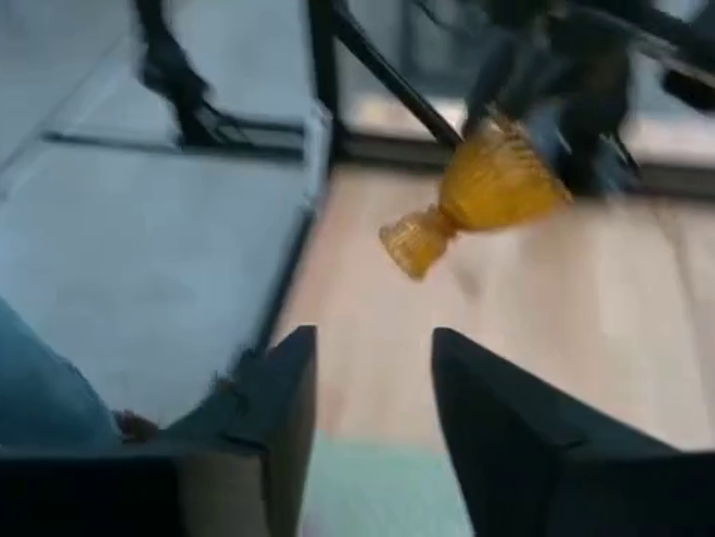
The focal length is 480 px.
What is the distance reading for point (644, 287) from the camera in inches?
24.17

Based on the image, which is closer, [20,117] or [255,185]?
[255,185]

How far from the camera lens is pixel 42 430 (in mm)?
833

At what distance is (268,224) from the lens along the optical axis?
1835 millimetres

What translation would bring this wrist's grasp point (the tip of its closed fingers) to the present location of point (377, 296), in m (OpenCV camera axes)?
(0.020, 0.017, 0.509)

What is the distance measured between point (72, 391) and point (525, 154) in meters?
0.948

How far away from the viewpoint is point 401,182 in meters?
0.743

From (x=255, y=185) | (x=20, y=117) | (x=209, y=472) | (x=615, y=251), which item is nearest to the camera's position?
(x=209, y=472)

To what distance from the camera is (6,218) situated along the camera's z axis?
6.275 ft

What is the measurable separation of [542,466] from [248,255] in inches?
68.35

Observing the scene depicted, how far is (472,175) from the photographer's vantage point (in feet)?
0.788

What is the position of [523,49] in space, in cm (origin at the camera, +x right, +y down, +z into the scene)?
(8.4, -11.1, 24.7)

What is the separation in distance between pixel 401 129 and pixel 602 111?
12.14 inches

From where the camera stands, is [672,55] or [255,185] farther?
[255,185]

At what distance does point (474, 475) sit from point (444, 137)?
66.7cm

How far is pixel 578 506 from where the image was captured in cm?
5.5

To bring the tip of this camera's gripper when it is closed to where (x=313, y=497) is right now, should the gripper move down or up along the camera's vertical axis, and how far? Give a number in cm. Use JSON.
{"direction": "down", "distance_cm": 14.7}

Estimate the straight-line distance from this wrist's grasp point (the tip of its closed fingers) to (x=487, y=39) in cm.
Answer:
20.6

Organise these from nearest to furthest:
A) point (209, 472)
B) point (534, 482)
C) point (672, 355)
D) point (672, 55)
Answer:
1. point (209, 472)
2. point (534, 482)
3. point (672, 55)
4. point (672, 355)

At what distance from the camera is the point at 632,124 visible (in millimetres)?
803

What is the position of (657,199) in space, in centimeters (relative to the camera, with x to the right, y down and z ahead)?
(42.7, -9.9, 70.4)

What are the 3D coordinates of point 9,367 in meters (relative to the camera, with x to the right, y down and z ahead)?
(-0.552, 0.157, 0.737)

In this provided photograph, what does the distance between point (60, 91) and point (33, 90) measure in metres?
0.166

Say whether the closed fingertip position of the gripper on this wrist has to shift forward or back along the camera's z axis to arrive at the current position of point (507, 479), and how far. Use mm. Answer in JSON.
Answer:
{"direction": "back", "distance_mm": 37}

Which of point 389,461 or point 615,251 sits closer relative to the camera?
point 389,461

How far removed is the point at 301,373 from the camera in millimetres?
80

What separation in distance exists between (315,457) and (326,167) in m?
0.486
